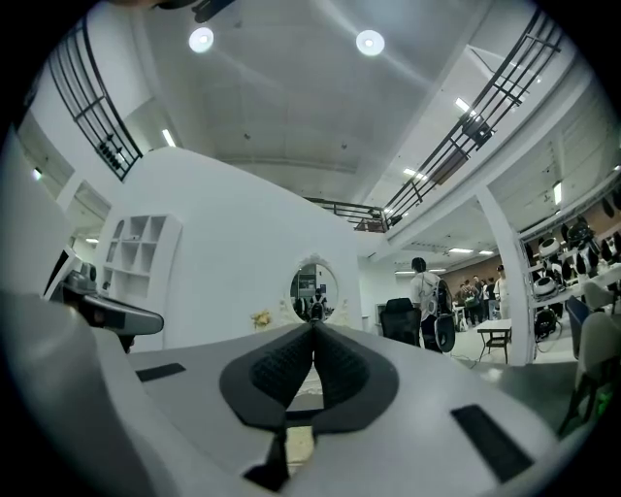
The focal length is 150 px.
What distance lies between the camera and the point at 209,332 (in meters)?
1.09

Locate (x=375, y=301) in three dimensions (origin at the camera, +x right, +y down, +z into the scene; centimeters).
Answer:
(203.3, 175.1, 462.8)

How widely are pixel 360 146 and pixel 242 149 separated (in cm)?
421.9

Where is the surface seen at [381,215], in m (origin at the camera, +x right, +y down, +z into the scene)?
(2.114, -1.066, 4.354)

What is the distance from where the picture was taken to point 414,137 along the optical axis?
3.42m

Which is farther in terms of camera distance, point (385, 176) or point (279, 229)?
point (385, 176)

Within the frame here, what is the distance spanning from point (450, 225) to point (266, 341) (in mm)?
3978

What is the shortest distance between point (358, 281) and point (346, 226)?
673mm

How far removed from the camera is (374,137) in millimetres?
3910

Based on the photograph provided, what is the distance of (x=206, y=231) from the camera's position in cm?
141.3

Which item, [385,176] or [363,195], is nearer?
[385,176]

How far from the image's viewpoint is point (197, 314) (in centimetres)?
112.7

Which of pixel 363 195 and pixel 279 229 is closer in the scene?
pixel 279 229

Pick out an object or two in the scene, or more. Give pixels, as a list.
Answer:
- mirror (313,290)

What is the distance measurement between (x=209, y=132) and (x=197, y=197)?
4384 mm

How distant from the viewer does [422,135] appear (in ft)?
10.76

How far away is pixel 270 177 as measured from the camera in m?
5.77

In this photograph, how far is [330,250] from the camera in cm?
159.0
